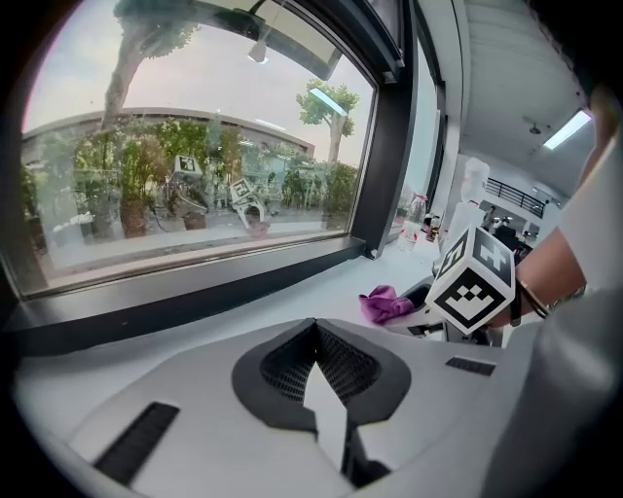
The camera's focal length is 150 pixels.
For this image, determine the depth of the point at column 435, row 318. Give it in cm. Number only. 13.3
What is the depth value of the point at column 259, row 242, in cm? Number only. 31.2
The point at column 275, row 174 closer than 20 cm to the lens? no
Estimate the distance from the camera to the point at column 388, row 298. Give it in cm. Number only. 24.0
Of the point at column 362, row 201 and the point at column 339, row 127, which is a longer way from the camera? point at column 362, row 201
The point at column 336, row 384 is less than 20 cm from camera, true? yes
